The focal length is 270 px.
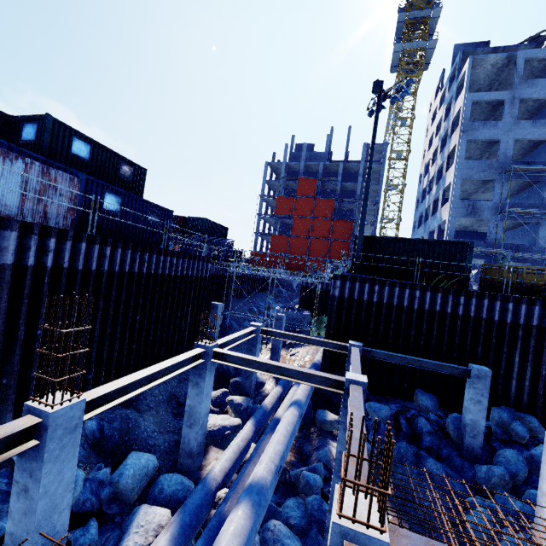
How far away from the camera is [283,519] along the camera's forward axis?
8.37 m

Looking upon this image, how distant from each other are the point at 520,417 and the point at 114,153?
24.3 meters

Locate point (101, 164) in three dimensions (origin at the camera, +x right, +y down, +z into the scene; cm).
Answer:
(-936, -595, 1494)

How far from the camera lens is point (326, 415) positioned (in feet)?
43.7

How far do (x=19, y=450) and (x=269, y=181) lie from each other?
59873mm

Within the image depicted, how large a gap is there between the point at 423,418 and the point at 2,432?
14.4m

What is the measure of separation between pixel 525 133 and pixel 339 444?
34403 millimetres

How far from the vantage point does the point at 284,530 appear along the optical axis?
743cm

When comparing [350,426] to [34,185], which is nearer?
[350,426]

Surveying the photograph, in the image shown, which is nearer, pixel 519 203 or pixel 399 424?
pixel 399 424

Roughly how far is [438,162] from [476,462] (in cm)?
3485

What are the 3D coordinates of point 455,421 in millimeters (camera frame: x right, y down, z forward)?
(7985, 6489, 11969)

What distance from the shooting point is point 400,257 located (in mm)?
15766

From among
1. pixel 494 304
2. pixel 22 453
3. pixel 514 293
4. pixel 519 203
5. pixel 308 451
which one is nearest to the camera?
pixel 22 453

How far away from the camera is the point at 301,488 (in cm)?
952

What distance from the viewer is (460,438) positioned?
1152 cm

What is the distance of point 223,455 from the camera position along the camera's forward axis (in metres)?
8.98

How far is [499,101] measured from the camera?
91.8 feet

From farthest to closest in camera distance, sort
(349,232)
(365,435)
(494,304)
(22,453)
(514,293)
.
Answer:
(349,232) → (514,293) → (494,304) → (22,453) → (365,435)

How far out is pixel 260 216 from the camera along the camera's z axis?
59.6 m

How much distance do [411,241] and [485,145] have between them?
23.3 metres

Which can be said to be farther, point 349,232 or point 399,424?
point 349,232

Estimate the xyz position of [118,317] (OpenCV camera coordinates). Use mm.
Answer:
(-6332, 1832, 11164)
